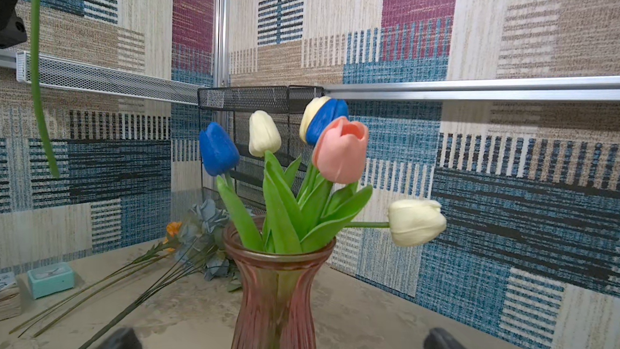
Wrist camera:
Question: Counting pixel rows from the top of the image, which of the pink tulip at pixel (342, 143) or the white tulip at pixel (416, 218) has the higher row index?
1) the pink tulip
2) the white tulip
Answer: 2

Question: Relative to the pink tulip at pixel (342, 143), does the blue tulip at pixel (219, 152) belong to the foreground or the background of the shot?
1) the background
2) the foreground
Answer: 1

Question: Splitting the picture with one vertical line so the blue tulip at pixel (219, 152) and the white tulip at pixel (416, 218) land on different sides, which side gets the white tulip at pixel (416, 218): left or right?
1) right
2) left
Answer: 1

Question: Of the two ends of the x-interval covering the pink tulip at pixel (342, 143) and the blue tulip at pixel (219, 152), which, left or right, is set by the blue tulip at pixel (219, 152)?
1) right
2) left
Answer: 2

Question: Where should a text box go to avoid covering the white tulip at pixel (416, 218), left or right?
1) right
2) left
Answer: 2

